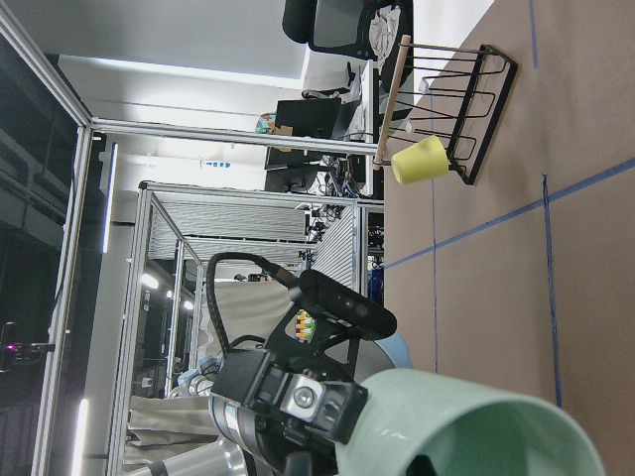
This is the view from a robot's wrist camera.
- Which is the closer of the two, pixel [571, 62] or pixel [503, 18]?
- Pixel [571, 62]
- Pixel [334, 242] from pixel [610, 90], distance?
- 1.980 meters
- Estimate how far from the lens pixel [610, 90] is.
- 0.535 meters
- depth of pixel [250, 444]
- 0.326 meters
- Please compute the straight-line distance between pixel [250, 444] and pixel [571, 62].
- 0.608 meters
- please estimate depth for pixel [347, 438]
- 0.224 meters
